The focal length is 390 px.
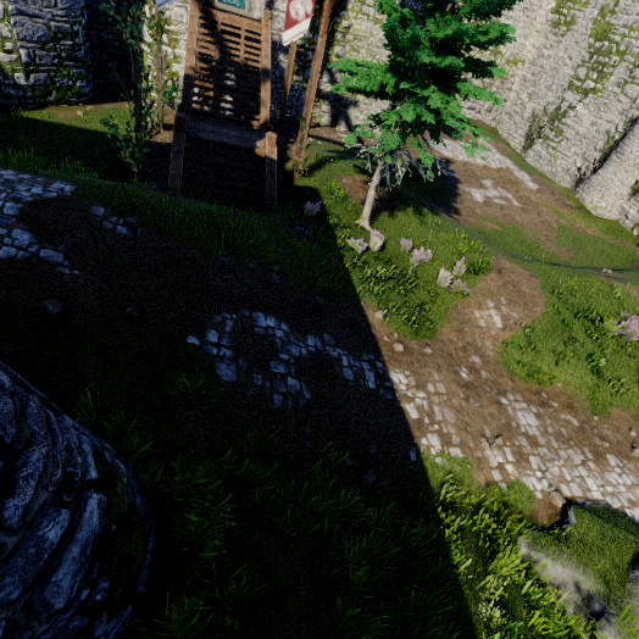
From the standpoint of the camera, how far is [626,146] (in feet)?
79.0

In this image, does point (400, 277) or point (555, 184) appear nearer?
point (400, 277)

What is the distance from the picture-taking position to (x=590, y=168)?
27.5 m

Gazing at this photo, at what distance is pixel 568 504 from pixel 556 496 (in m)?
0.42

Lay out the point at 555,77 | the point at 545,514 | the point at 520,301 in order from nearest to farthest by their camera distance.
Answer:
1. the point at 545,514
2. the point at 520,301
3. the point at 555,77

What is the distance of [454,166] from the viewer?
85.3ft

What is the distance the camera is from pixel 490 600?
21.1 ft

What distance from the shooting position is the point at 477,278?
47.1 ft

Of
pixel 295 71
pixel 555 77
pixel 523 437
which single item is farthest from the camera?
pixel 555 77

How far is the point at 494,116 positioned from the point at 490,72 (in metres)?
28.3

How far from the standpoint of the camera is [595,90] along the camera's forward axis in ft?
90.7

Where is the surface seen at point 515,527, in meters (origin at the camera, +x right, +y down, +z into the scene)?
(4.14, 4.40, 7.96)

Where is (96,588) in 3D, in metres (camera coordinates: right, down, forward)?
(-2.05, 2.49, 3.59)

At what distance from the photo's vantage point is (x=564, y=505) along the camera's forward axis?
8769 millimetres

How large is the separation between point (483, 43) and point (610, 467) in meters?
12.6

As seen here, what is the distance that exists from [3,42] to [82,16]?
159 inches

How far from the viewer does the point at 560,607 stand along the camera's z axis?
7.06 m

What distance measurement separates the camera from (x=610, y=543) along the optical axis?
306 inches

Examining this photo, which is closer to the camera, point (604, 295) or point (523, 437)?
point (523, 437)

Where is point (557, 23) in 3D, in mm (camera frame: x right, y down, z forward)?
(19067, -23533, 31384)

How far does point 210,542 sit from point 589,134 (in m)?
34.8

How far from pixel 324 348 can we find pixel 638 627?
7566mm

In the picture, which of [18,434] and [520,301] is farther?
[520,301]
